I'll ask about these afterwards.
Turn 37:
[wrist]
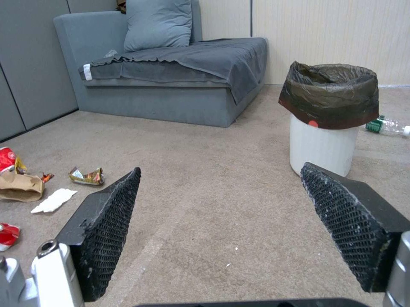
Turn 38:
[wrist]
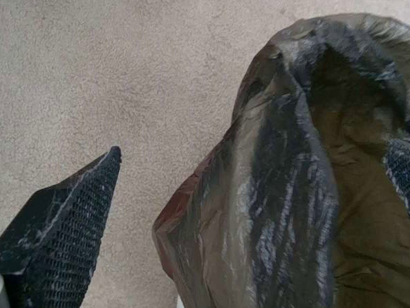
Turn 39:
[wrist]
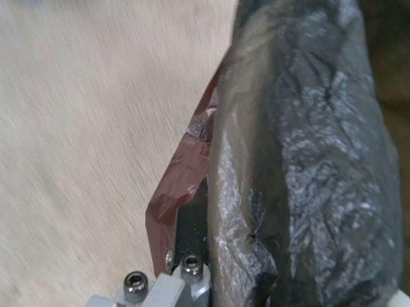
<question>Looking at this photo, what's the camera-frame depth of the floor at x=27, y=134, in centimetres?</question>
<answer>33.9cm.</answer>
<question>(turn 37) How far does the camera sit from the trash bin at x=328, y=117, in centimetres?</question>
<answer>61.5cm.</answer>
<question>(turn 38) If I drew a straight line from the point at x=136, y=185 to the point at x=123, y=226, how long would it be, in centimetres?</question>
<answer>3.9cm.</answer>
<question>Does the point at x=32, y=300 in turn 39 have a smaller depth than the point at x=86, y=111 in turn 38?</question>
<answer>Yes.</answer>
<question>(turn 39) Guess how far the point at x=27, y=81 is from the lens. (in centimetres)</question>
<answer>36.0cm.</answer>
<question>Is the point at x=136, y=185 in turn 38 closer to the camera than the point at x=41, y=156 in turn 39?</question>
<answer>No.</answer>
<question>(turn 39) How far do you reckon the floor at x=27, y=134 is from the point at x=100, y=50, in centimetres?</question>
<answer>12.5cm.</answer>
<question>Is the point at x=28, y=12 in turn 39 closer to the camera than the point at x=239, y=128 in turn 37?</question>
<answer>Yes.</answer>
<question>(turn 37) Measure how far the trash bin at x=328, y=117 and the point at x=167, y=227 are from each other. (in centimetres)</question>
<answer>53.9cm.</answer>
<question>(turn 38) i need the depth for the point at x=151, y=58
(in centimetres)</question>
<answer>46.6cm.</answer>
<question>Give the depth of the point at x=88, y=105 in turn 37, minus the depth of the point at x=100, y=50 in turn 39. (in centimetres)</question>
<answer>129.8cm.</answer>
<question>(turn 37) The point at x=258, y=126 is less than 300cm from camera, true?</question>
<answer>Yes.</answer>
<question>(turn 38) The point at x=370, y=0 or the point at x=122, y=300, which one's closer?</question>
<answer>The point at x=122, y=300.</answer>
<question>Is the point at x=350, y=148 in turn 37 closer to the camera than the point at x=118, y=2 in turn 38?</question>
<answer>No.</answer>
